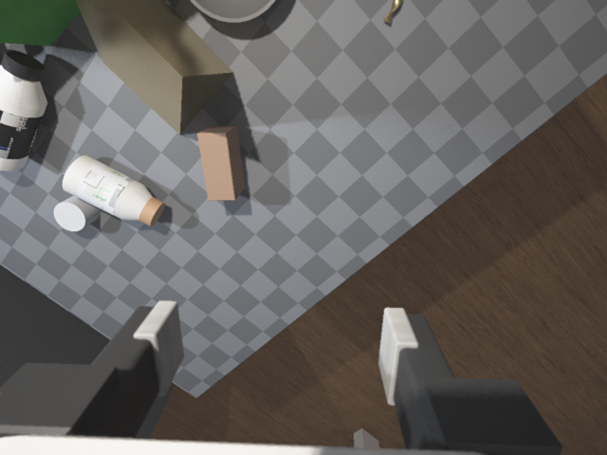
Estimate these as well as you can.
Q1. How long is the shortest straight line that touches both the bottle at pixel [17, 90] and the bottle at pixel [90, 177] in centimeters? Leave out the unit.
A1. 5.0

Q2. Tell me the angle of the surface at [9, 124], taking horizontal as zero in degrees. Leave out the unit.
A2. 40

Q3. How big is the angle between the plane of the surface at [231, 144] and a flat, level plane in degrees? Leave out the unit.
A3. 89

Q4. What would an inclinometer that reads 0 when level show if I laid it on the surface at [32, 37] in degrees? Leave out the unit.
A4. 90

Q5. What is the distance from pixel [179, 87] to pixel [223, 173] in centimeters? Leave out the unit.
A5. 10.8

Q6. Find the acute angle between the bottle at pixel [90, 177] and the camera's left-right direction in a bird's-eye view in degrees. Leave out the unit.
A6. 29

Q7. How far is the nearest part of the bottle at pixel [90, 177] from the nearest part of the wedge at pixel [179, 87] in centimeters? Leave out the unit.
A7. 6.8

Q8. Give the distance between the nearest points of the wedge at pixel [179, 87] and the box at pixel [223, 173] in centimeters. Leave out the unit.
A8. 1.7

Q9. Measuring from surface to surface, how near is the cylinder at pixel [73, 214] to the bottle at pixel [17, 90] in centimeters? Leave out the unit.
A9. 5.0

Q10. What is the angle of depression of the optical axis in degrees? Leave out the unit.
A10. 65

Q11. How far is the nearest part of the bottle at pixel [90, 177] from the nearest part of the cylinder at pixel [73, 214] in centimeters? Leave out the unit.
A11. 1.1

